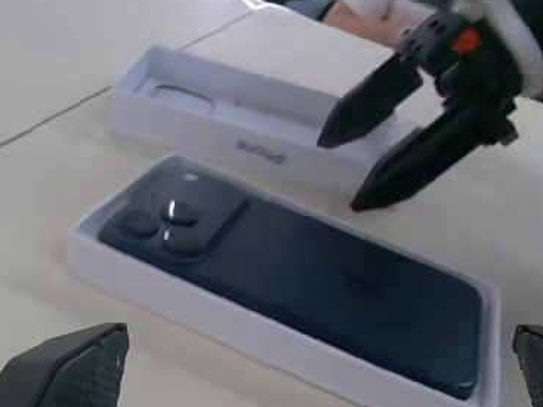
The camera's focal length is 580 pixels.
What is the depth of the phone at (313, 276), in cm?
23.6
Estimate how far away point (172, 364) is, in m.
0.216
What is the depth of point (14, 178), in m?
0.280
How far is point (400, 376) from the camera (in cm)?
20.6
